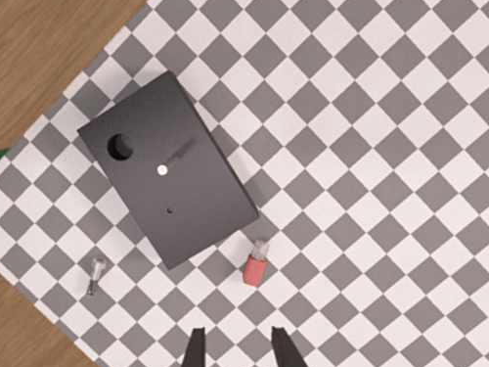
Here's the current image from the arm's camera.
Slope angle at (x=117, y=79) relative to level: 0 degrees
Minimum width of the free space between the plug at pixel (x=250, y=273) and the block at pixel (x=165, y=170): 22 millimetres
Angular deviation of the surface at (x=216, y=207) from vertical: 90 degrees
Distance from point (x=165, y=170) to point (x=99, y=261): 146 millimetres
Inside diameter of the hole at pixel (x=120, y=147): 22 millimetres
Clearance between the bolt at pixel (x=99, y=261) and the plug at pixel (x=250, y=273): 125 millimetres
